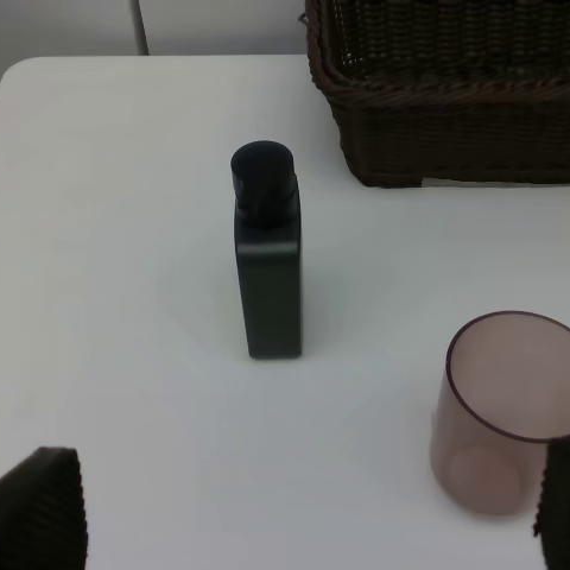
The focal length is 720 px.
What's the lateral misalignment of the dark basket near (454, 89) relative to the jaws? Measure in inches. Leave out the unit. Use signs: + is left.
-3.9
tcp to the mauve cup along the approach axis, how far
Measure in inches. Leave out the unit.
8.0
If I'm looking through this camera, how far away is the dark basket? Measure in inches. Leave out the unit.
17.6
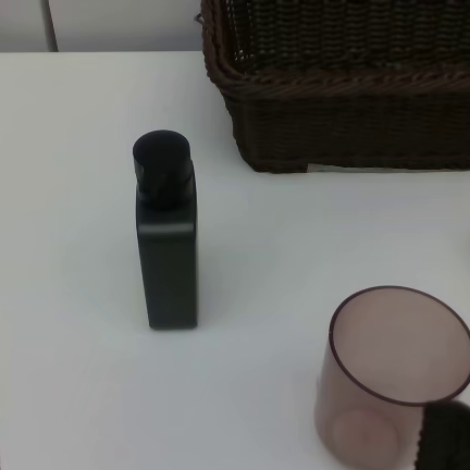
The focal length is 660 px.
What's the lateral misalignment of the dark pump bottle relative to the jaws? Measure in inches. Leave out the unit. Count left as positive.
0.6
tcp to the dark pump bottle along the approach axis, how far
Measure in inches. Leave out the unit.
9.2
If I'm looking through this camera, how far away is the mauve cup? Measure in inches. Leave out the unit.
13.9
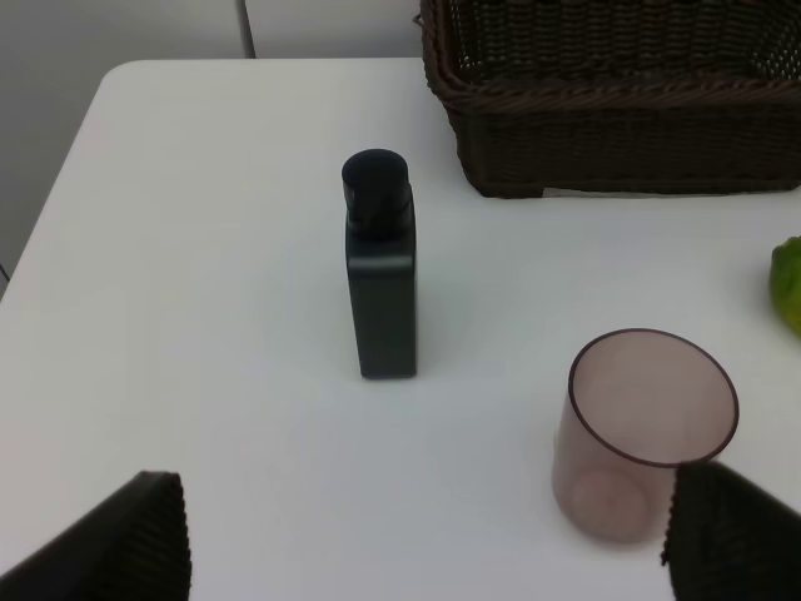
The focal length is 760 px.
What's the lateral misalignment of the dark pump bottle relative to the jaws? Measure in inches. Leave out the unit. Use signs: + is left.
0.6
tcp to the mauve cup along the approach axis, how far
Measure in inches. Leave out the unit.
8.0
If I'm looking through this camera, how far away is the dark brown basket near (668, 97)? Measure in inches. Leave out the unit.
17.4
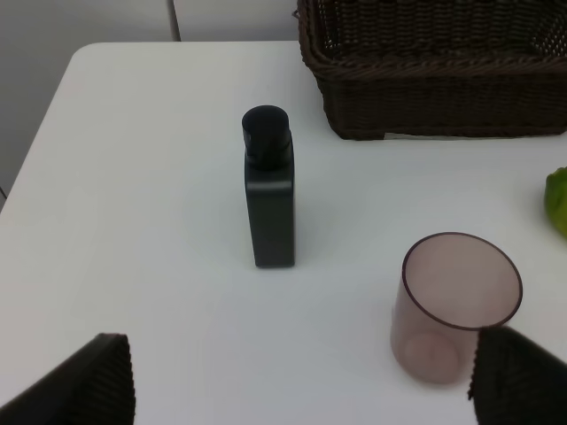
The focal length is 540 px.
What's the lateral misalignment of the mauve cup relative to the jaws? Measure in inches. Leave out the unit. Positive means left.
-4.3
tcp to the dark brown basket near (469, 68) along the approach axis, how far
Measure in inches. Leave out the unit.
13.8
If I'm looking through this camera, how far away is the mauve cup? Measure in inches. Leave out the unit.
13.8
